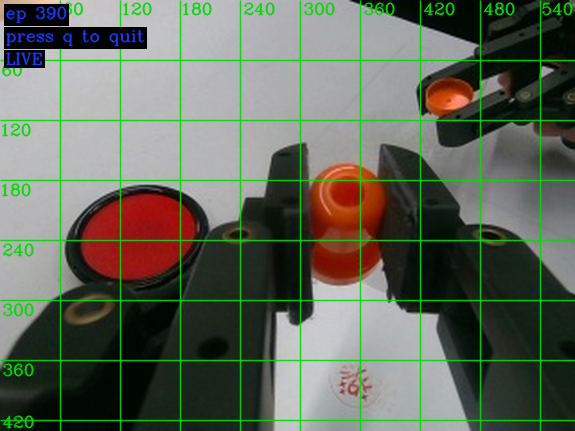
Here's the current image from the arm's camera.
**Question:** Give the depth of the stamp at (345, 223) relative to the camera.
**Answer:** Approximately 3.8 in.

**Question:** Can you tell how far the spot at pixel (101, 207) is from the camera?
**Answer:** Approximately 8.4 in.

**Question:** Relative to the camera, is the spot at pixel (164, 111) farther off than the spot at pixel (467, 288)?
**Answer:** Yes.

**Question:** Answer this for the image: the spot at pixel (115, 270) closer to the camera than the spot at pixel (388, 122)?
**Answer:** Yes.

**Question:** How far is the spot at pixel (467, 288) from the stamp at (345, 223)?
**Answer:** Approximately 1.4 in.

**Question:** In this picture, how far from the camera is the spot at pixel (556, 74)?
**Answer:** Approximately 7.9 in.

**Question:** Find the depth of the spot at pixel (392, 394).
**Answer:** Approximately 6.8 in.

